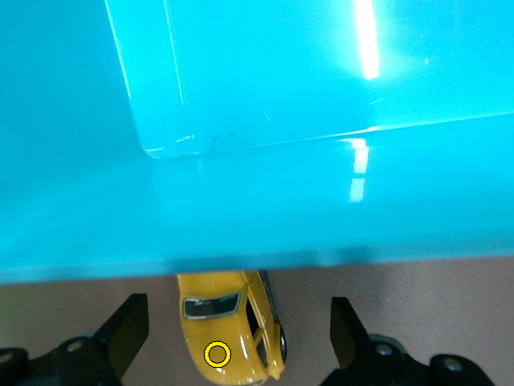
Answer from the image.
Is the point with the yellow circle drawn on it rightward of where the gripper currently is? no
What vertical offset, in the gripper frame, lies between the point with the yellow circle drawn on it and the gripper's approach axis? down 1.5 cm
